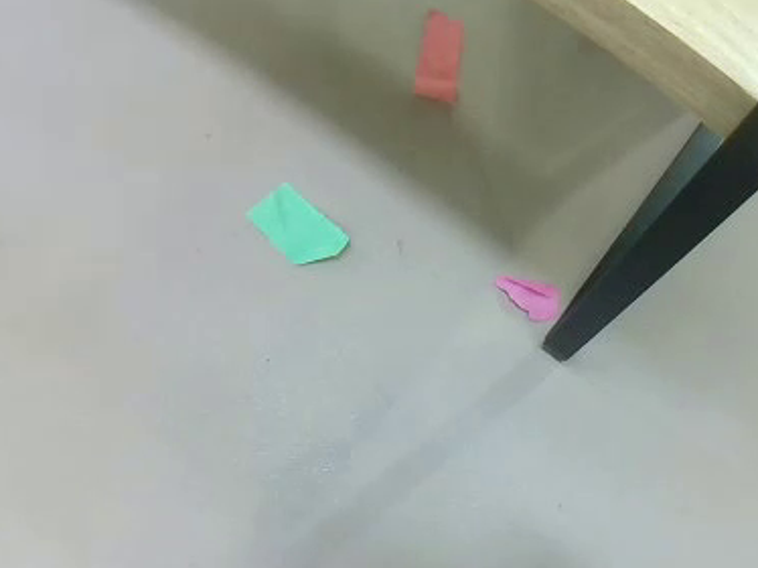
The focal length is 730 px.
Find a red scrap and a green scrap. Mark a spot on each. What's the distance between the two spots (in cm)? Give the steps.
Red scrap: pixel (438, 55), depth: about 28.7 cm
Green scrap: pixel (296, 226), depth: about 26.7 cm
Difference across the image: about 9.6 cm
Depth difference = 28.7 - 26.7 = 2.0 cm
Straight-line distance = sqrt(difference across the image^2 + depth difference^2) = sqrt(9.6^2 + 2.0^2) = 9.8 cm
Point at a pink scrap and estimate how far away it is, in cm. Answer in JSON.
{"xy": [527, 297], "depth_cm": 27.1}
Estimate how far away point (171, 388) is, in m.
0.254
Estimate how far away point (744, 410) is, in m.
0.275
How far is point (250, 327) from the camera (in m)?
0.260
